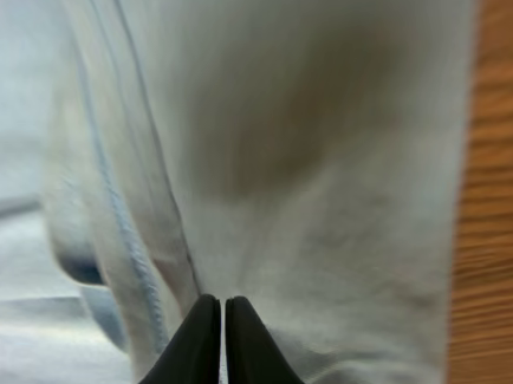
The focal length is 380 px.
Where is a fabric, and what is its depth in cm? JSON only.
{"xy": [257, 151], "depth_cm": 13.2}
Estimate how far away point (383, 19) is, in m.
0.111
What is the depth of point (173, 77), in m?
0.127
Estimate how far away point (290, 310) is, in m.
0.156
